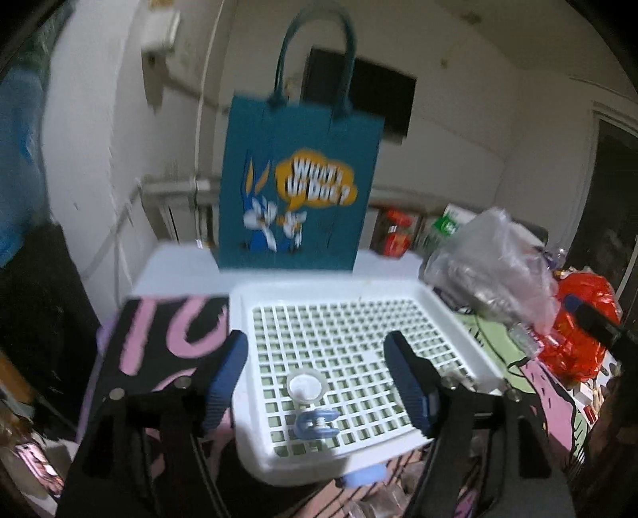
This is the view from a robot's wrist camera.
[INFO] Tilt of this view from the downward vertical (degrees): 62
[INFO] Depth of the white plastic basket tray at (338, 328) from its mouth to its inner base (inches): 1.0
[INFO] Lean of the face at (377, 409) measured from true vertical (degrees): 89
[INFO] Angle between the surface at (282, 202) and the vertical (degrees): 5
